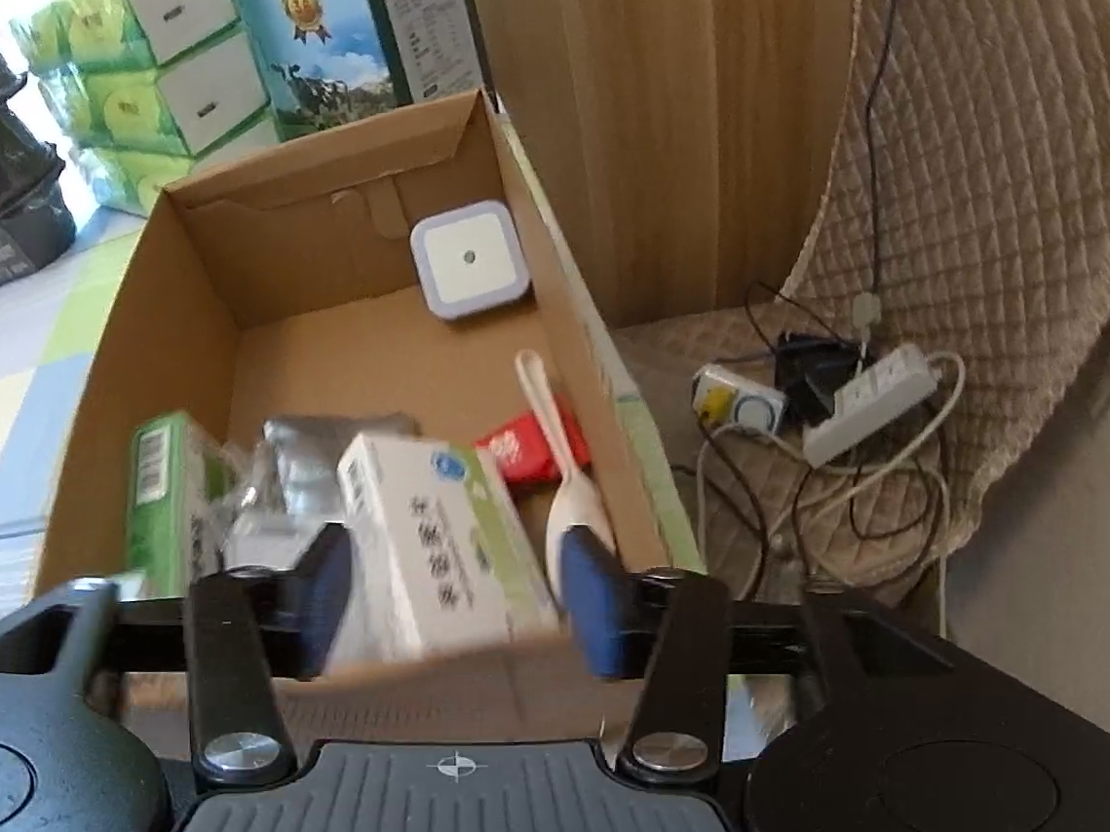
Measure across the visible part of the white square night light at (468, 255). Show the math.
Actual size ≈ 7.0 cm
Edges: (454, 208), (485, 312)
Size in pixels = √((485 − 454)² + (312 − 208)²) = 109 px
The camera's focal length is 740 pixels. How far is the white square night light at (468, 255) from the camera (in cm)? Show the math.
Distance = focal length × actual size ÷ size in pixels = 740 × 7.0 ÷ 109 = 47.5 cm
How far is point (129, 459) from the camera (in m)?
0.335
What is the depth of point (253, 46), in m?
0.560
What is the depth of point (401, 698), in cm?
19.1
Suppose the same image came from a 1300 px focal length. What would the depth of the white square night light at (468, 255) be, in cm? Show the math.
Distance = focal length × actual size ÷ size in pixels = 1300 × 7.0 ÷ 109 = 83.5 cm
